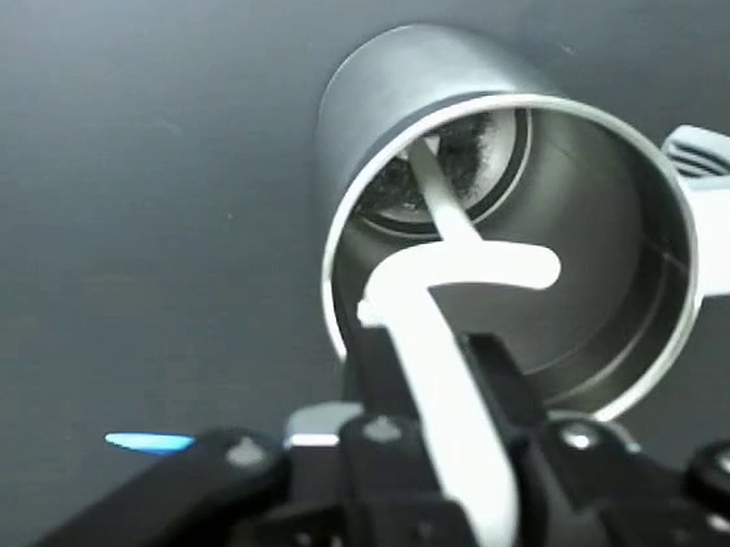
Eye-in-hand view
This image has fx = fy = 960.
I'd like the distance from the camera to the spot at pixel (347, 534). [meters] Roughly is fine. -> 0.11m from the camera.
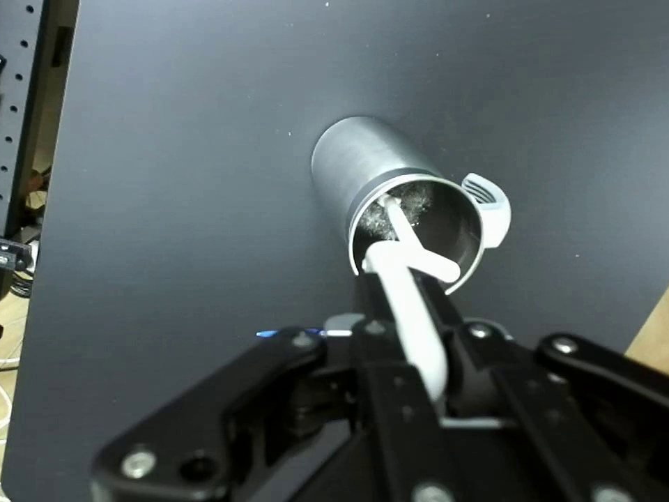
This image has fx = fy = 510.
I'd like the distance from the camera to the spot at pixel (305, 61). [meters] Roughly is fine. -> 0.48m from the camera.
